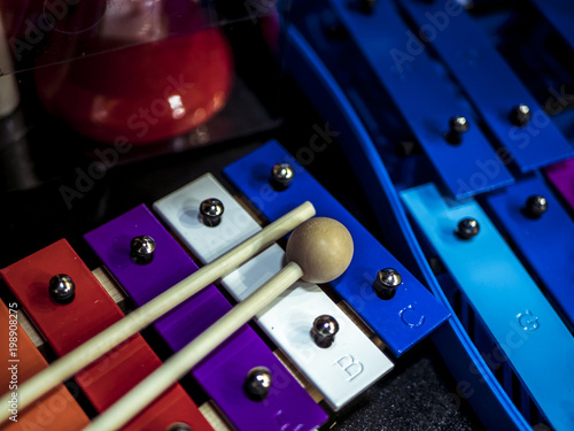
Between the spot at <86, 169> and the round wooden ball at <320, 249>, the nearer to the camera turns out to be the round wooden ball at <320, 249>.
Between the spot at <270, 252> and the spot at <210, 69>, the nearer to the camera turns out to be the spot at <270, 252>.
distance from the metal key of xylophone at <289, 307> to the round wooden ball at <320, 249> is roughly 2.3 cm
The distance between the lens and the metal key of xylophone at <289, 307> is 35.2 cm.
The spot at <297, 341> lies at a distance from the spot at <270, 252> of about 3.5 cm.
From where the picture was taken, the spot at <297, 341> is about 34.5 cm away.
